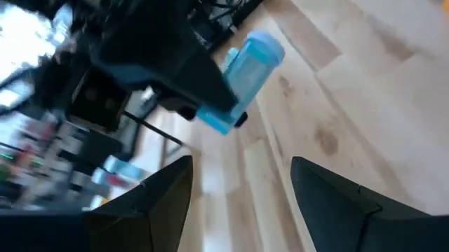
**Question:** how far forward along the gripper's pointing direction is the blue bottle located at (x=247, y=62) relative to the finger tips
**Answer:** 0.038 m

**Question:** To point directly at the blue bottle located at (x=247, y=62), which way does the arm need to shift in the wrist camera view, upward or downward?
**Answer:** up

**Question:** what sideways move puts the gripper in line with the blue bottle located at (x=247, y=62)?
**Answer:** 0.002 m right

